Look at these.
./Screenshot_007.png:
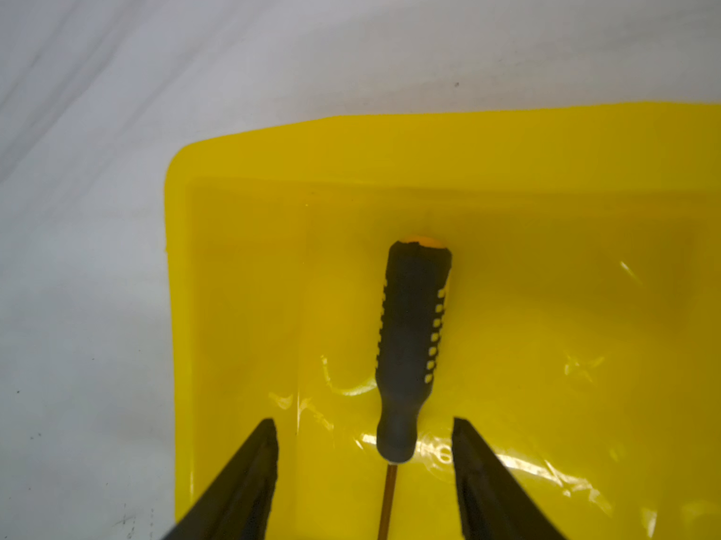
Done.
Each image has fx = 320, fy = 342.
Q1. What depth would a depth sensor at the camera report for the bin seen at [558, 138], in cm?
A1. 6.2

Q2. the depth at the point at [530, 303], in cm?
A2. 13.0

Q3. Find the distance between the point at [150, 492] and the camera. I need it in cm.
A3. 22.2

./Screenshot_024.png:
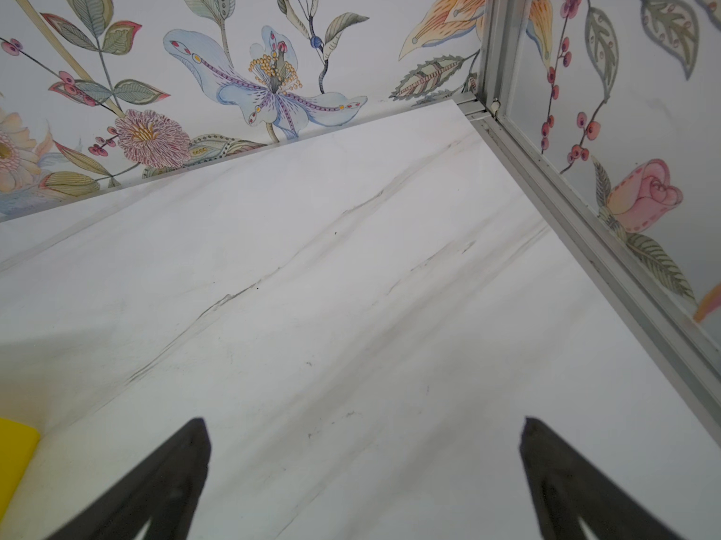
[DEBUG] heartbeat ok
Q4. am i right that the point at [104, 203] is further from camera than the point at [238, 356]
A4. yes

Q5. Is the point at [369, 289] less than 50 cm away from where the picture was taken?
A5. yes

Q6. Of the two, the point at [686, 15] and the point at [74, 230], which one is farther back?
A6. point at [74, 230]

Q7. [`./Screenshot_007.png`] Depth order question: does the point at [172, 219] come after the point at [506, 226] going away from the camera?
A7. no

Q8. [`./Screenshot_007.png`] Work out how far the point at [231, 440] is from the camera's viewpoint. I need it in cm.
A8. 11.6

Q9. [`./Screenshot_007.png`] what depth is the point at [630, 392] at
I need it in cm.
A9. 12.1

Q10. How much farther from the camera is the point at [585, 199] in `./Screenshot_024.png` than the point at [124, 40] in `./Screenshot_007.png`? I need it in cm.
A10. 14.4

